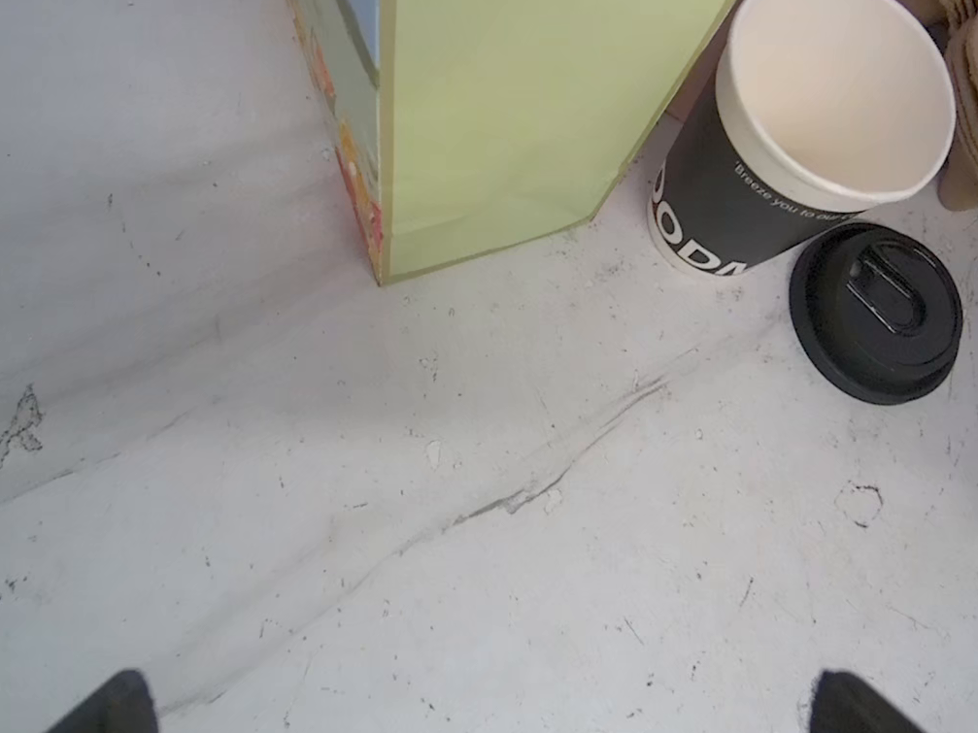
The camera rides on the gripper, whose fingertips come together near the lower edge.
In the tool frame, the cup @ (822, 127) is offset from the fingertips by 14 cm right, 4 cm up and 22 cm forward.
